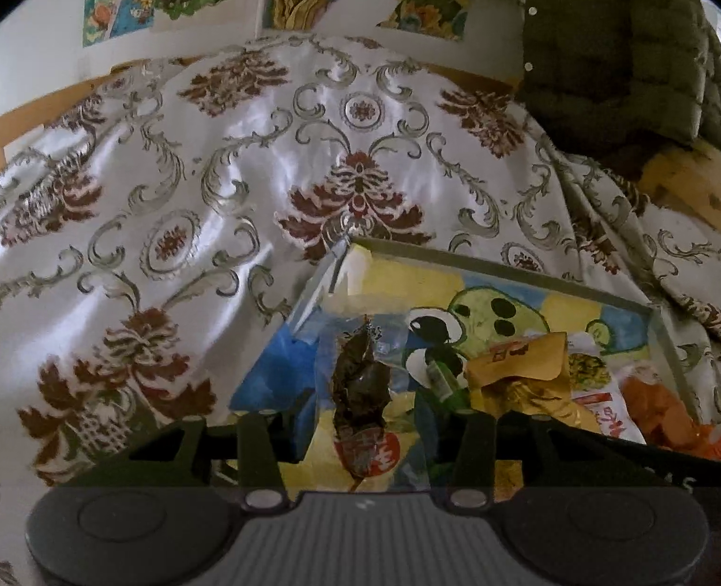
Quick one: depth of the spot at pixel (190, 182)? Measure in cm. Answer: 33.8 cm.
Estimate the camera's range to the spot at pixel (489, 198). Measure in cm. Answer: 42.3 cm.
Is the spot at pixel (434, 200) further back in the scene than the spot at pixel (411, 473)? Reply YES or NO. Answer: YES.
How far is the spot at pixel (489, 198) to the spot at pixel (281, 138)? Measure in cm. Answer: 27.4 cm.
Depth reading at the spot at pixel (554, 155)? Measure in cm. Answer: 50.2 cm.
